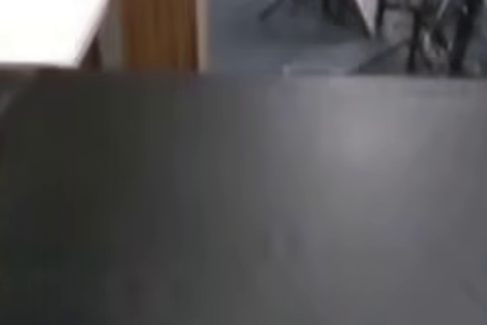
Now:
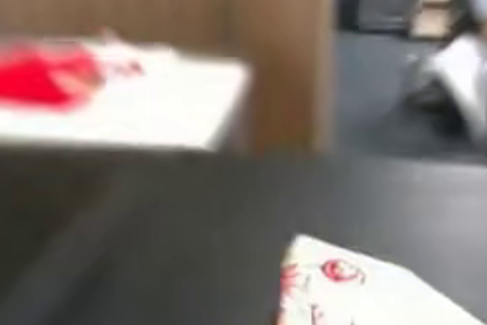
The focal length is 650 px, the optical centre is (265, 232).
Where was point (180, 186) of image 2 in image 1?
[47, 113]
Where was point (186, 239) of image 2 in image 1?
[56, 173]
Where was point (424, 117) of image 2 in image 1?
[312, 1]
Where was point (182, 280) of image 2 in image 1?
[54, 220]
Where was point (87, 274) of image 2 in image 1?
out of view
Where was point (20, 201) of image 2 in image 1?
out of view
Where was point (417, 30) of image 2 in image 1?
out of view
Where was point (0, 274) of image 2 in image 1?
out of view
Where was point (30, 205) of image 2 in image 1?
out of view
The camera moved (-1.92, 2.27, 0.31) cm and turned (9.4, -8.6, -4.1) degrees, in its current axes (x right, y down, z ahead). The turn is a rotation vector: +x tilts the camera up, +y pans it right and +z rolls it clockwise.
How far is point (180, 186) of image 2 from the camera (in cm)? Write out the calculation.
Match in image 1: (47, 113)
Lens distortion: small
Without the rotation = (47, 113) rotated by (-9.4, 8.6, 4.1) degrees = (159, 212)
Shift in y = 212 - 186 = 26 px
Pixels from centre = 212 - 232 = -20 px
Depth = (focal length × move down - pixels from centre × move ahead) / shift = (650 × 2.27 - (-20) × 0.31) / 26 = (1475.5 - (-6.2)) / 26 = 1481.7 / 26 = 57.0 cm
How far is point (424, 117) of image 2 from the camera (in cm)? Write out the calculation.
Match in image 1: (312, 1)
Lens distortion: small
Without the rotation = (312, 1) rotated by (-9.4, 8.6, 4.1) degrees = (420, 119)
Shift in x = 420 - 424 = -4 px, too small to triangulate
Depth ≈ 360.5 cm
